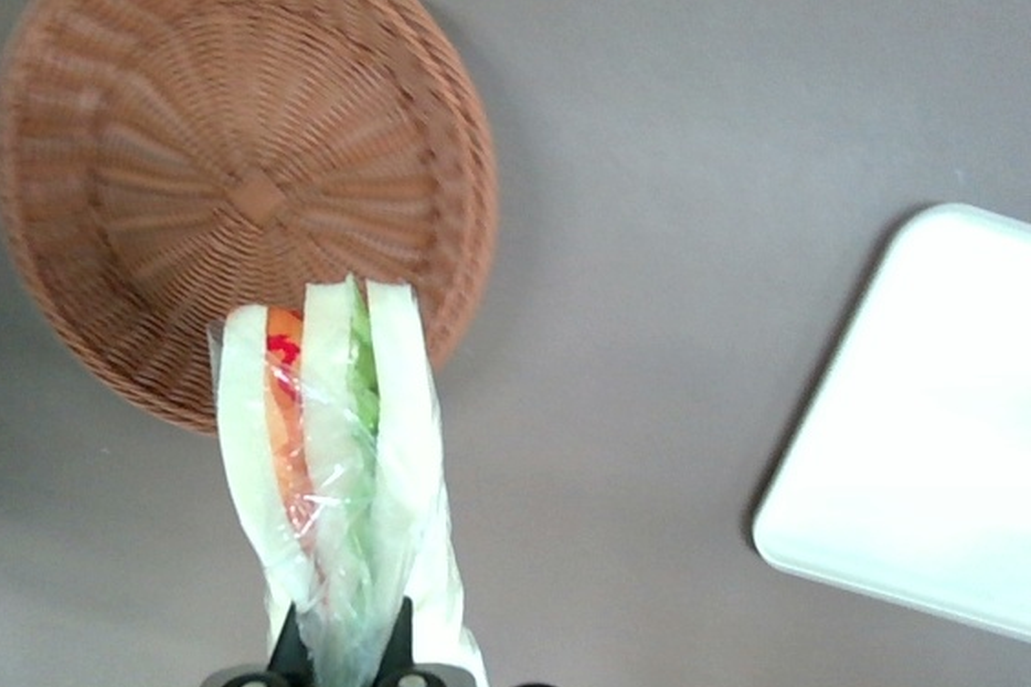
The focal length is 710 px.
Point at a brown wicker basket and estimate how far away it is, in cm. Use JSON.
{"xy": [236, 121], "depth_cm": 42.7}
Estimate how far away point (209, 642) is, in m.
0.579
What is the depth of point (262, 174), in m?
0.436
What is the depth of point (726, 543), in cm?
52.1
